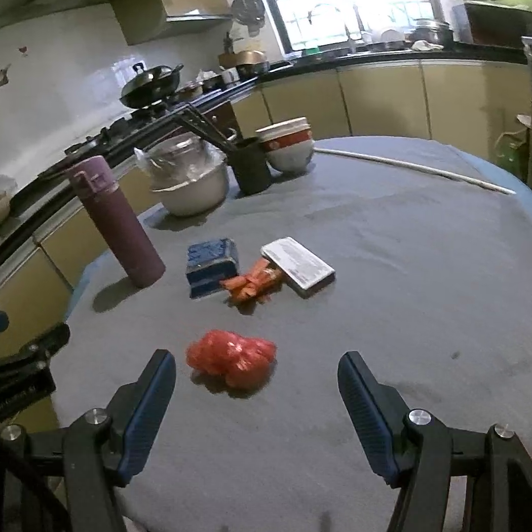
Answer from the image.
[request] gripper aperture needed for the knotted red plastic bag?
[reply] 46 millimeters
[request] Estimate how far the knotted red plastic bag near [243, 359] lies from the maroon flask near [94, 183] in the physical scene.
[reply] 312 millimeters
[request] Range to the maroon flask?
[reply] 383 millimeters
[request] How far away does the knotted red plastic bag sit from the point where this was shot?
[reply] 275 millimeters
